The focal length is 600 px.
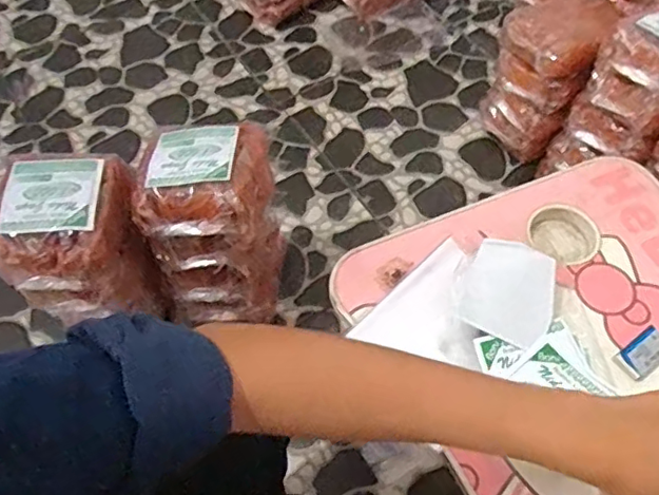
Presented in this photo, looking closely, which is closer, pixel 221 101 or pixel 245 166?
pixel 245 166

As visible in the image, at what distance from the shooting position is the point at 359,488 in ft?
2.373

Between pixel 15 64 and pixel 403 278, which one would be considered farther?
pixel 15 64

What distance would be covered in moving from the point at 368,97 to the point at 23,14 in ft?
2.154

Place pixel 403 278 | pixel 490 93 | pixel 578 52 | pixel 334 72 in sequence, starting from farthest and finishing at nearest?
pixel 334 72 > pixel 490 93 > pixel 578 52 > pixel 403 278

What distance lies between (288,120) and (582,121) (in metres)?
0.476

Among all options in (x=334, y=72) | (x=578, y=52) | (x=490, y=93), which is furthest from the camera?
(x=334, y=72)

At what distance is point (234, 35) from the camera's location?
1183mm

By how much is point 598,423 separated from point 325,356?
0.489 feet

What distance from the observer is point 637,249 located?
62.7 cm

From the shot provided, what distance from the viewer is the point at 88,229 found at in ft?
1.946

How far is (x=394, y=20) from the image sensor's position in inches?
45.89

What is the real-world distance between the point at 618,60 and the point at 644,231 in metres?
0.253

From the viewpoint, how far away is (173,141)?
0.662m

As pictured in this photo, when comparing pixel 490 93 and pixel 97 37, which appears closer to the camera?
pixel 490 93

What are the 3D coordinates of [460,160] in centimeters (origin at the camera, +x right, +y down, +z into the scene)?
(21.9, -14.5, 100.0)

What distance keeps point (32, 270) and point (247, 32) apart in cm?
73.8

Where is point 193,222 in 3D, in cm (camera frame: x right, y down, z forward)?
(-14.1, -2.6, 62.2)

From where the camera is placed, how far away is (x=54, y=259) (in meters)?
0.588

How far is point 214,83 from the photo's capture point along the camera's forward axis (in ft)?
3.559

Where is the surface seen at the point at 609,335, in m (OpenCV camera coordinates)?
(0.270, 0.084, 0.571)

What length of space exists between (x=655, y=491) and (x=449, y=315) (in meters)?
0.268

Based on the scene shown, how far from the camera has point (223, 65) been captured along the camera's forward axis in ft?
3.599
